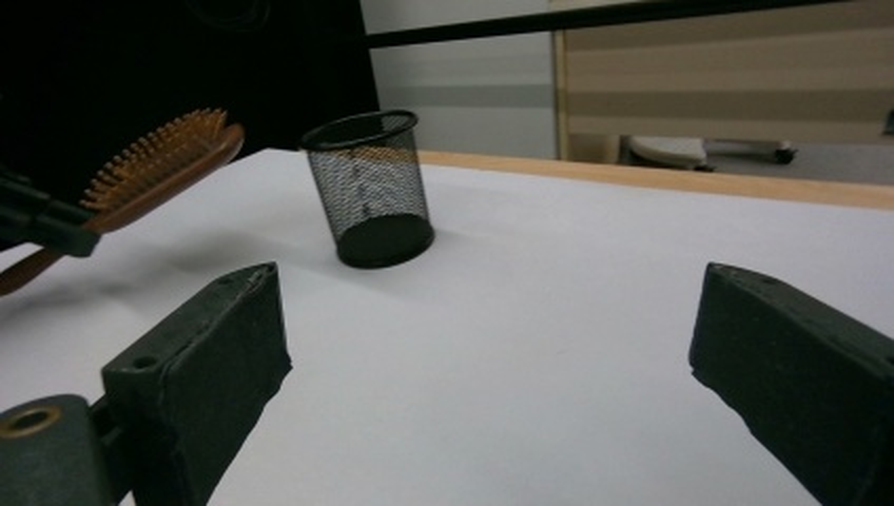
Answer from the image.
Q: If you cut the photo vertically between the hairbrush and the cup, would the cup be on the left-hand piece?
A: No
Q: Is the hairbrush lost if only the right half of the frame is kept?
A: Yes
